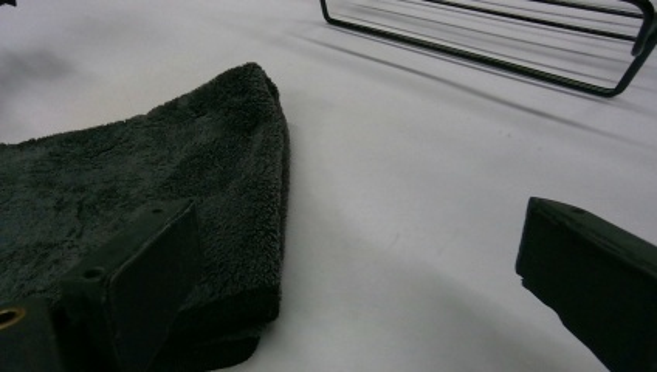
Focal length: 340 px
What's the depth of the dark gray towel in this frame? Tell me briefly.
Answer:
Looks like 17.9 centimetres.
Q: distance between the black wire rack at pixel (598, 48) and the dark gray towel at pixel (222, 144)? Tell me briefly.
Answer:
Estimated: 22.3 centimetres.
